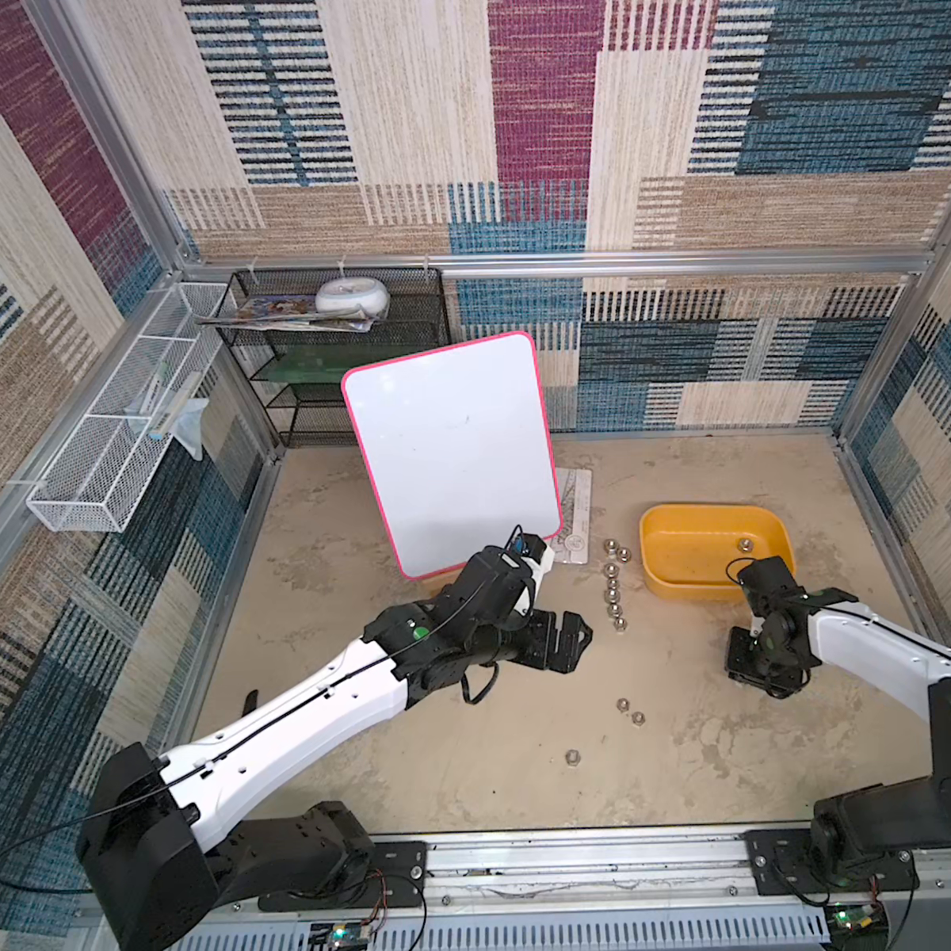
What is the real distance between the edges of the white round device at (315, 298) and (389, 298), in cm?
11.3
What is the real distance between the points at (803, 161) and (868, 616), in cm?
64.8
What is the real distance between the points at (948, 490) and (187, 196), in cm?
125.4
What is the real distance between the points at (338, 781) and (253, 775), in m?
0.448
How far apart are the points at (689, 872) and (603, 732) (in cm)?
19.6
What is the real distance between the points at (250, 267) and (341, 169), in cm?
21.2
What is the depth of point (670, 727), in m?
0.866
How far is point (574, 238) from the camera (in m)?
0.944
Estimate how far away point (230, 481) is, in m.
1.119
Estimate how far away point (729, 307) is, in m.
1.057
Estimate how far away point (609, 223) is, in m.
0.929
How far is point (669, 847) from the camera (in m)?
0.775
